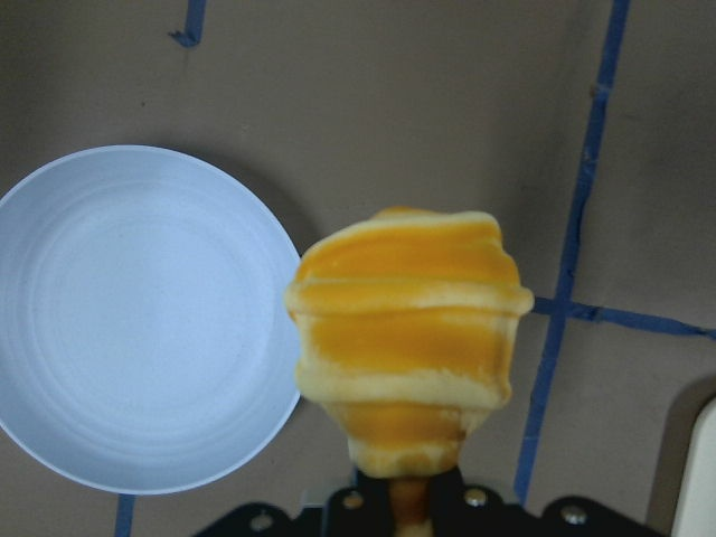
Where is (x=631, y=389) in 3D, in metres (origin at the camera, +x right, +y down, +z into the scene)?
(0.168, 0.079, 0.325)

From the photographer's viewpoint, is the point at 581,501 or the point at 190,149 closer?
the point at 581,501

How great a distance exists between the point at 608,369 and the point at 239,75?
0.29 m

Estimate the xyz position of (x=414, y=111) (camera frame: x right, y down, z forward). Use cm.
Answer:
(2.9, -9.1, 30.4)

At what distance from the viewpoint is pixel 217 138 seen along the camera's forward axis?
0.998ft

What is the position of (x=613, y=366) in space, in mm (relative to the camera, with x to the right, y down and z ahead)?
(156, 63, 323)

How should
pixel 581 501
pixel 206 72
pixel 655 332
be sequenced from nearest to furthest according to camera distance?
pixel 581 501
pixel 206 72
pixel 655 332

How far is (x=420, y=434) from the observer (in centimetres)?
11.8

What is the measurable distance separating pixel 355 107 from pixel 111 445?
0.25 m

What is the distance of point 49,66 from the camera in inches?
11.73

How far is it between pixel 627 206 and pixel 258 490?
289 millimetres

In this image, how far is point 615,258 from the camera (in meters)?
0.32

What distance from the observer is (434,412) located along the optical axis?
118 millimetres

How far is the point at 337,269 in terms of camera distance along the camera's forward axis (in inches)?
4.91

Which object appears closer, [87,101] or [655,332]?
[87,101]

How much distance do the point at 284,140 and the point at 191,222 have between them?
7.3 cm

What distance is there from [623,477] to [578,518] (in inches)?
10.73

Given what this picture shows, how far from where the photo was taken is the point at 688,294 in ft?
1.05

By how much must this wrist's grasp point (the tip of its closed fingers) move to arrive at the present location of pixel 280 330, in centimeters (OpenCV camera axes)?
(-6.1, -2.1, 14.7)

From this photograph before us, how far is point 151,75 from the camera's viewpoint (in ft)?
0.98

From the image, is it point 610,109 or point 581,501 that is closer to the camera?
point 581,501

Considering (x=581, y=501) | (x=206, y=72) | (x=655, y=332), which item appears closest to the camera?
(x=581, y=501)

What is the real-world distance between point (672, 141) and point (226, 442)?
1.054 ft

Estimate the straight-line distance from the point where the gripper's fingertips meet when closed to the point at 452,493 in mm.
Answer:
44

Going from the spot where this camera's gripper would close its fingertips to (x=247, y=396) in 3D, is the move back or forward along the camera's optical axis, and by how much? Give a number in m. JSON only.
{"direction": "forward", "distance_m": 0.151}

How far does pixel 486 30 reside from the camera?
300 mm

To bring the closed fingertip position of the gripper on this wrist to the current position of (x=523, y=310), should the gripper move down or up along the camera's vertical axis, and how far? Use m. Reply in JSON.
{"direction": "up", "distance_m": 0.049}
